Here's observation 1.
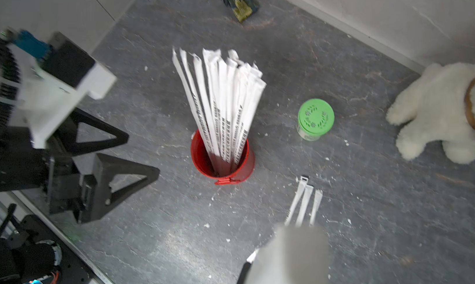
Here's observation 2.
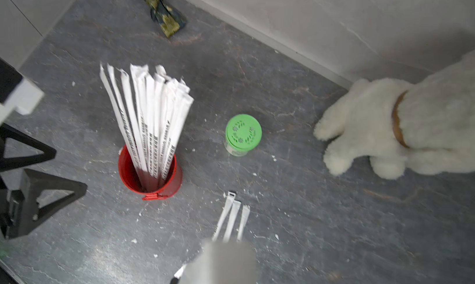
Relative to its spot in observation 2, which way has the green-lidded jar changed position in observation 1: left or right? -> right
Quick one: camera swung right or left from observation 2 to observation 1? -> left
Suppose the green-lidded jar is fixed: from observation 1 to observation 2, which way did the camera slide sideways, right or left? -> right
